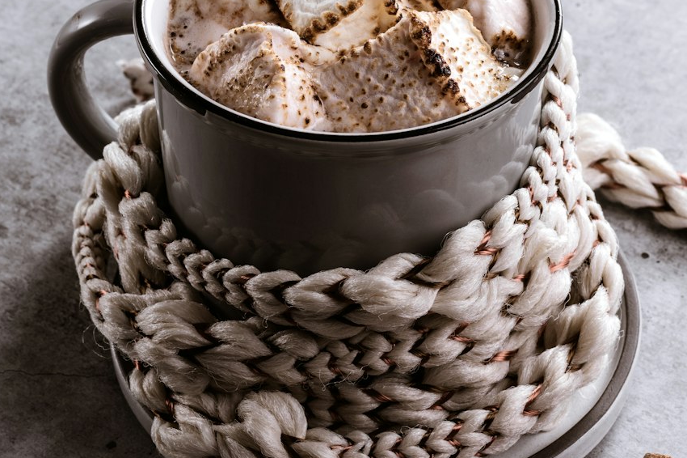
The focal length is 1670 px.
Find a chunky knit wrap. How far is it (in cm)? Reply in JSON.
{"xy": [353, 325], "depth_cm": 35.6}
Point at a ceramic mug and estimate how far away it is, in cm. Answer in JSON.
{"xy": [307, 167], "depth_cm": 33.7}
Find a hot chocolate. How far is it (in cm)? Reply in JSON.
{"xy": [349, 31], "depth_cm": 35.6}
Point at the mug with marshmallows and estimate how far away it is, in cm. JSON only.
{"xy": [328, 77], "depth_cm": 35.0}
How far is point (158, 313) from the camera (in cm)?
36.8
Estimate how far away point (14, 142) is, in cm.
48.7
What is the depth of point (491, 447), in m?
0.37
